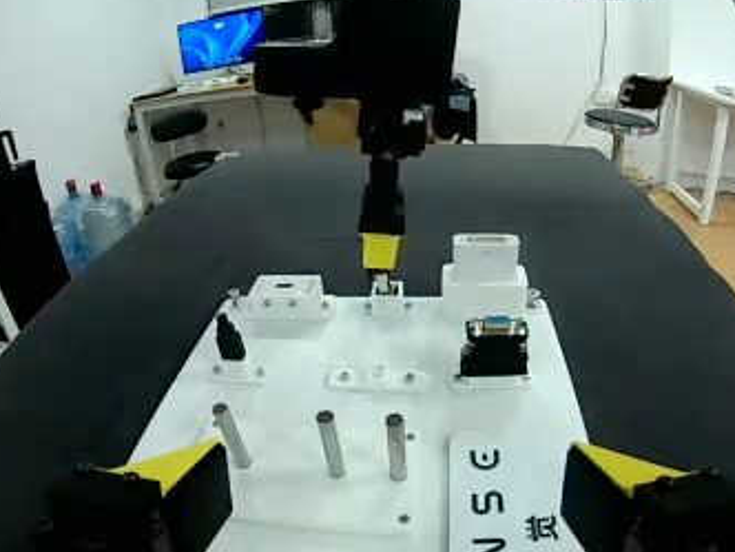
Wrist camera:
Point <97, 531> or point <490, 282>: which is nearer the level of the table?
Point <490, 282>
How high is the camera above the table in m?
0.192 m
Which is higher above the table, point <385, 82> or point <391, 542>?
Point <385, 82>
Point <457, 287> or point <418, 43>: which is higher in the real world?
Point <418, 43>
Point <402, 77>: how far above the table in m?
0.172 m
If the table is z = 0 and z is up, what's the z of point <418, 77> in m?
0.172 m
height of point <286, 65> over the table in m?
0.183 m
